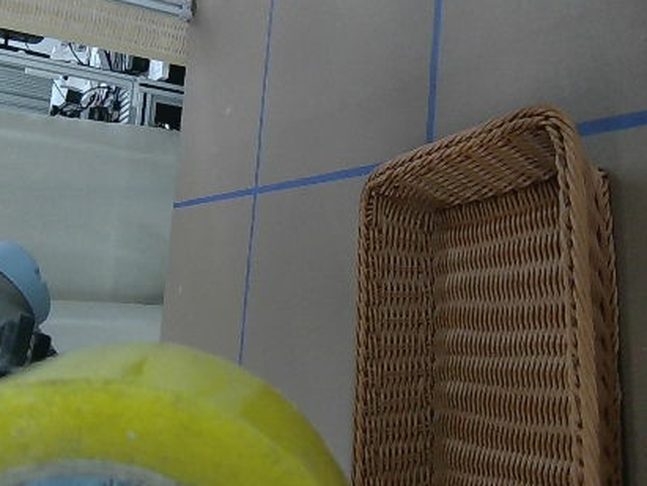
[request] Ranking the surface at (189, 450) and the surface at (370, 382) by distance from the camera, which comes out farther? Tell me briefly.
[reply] The surface at (370, 382), I'd say.
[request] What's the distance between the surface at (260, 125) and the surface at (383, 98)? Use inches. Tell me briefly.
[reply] Around 12.7 inches.
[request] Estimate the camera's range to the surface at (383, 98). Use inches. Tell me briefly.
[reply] It's roughly 30.1 inches from the lens.
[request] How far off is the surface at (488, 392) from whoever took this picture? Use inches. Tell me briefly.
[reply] I'd estimate 22.9 inches.
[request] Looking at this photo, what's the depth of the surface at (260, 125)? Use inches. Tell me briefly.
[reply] 41.3 inches.
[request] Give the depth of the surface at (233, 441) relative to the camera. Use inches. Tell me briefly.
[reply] About 3.9 inches from the camera.
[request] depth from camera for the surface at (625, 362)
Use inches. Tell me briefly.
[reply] It's about 19.0 inches away.
